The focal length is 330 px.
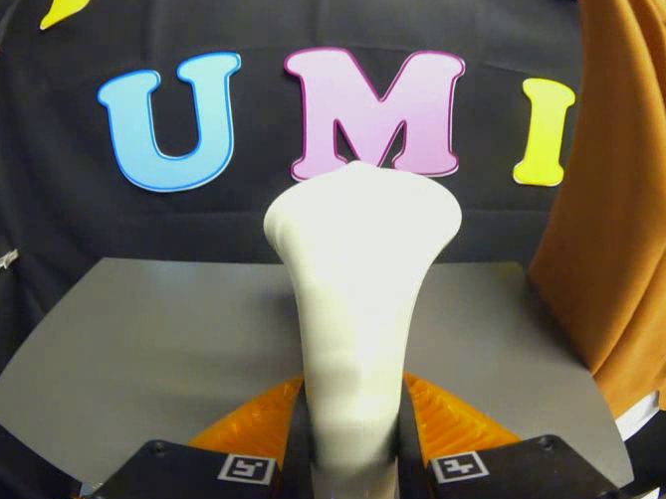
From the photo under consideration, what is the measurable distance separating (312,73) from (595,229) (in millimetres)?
571

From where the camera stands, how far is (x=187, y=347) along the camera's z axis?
9.50 inches

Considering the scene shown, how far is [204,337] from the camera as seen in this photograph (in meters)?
0.252

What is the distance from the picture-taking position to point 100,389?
191mm

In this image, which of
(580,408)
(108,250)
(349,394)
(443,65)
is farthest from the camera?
(108,250)

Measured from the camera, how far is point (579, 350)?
0.624ft

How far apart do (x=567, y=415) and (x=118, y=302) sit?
41.4cm

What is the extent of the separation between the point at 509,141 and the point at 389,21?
15.54 inches

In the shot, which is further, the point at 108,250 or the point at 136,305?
the point at 108,250

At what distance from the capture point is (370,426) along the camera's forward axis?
10.1cm

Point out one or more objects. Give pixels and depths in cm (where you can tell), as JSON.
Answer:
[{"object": "grey bench", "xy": [158, 347], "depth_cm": 23.8}, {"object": "white garment steamer", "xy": [357, 287]}]

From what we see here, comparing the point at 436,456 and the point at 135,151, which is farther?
the point at 135,151

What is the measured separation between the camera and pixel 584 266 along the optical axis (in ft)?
0.614

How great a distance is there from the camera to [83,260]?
71.8cm

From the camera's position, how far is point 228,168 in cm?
63.5

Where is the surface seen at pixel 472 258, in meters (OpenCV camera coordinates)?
(0.342, 0.028, 0.752)

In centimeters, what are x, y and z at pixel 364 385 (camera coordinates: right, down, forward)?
(1.1, 5.6, 10.8)

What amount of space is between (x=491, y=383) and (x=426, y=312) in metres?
0.091
